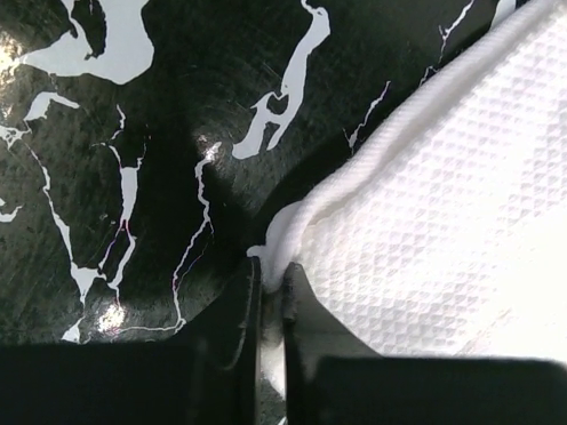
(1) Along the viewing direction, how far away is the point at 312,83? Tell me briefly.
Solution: Approximately 14.3 cm.
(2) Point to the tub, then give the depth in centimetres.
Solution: I can't tell, because I don't see any tub.
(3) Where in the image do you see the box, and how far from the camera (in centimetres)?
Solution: The camera can't see the box from here.
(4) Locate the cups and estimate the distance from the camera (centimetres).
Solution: I don't see the cups anywhere in the frame.
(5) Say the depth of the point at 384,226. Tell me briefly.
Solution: Close to 14.8 cm.
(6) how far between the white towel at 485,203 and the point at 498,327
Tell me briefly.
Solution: 5.5 cm or so.
